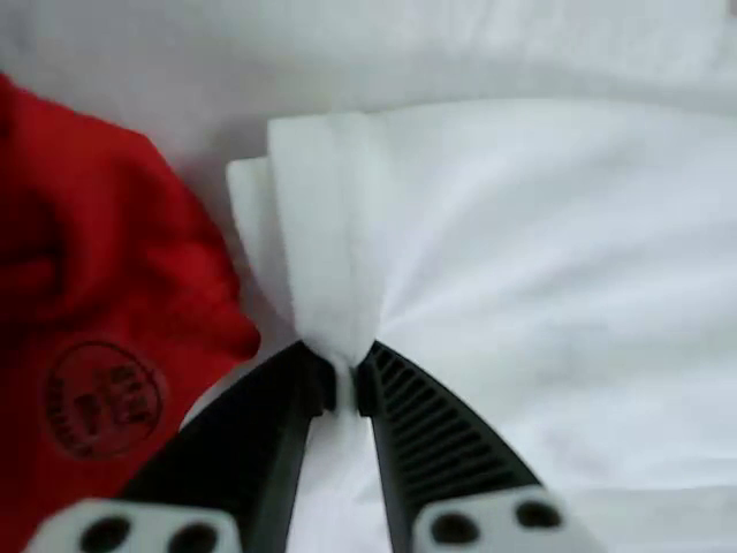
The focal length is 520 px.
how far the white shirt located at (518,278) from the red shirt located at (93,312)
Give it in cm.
My estimate is 10.7cm.
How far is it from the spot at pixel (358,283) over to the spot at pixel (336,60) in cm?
It's about 5.9cm.
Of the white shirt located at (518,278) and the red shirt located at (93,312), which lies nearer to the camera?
The red shirt is nearer the lens.
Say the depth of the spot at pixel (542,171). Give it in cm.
Estimated at 13.3cm.
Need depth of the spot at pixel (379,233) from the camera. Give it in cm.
Looks like 13.5cm.
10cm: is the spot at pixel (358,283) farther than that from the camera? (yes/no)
yes
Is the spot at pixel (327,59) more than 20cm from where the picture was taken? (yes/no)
no
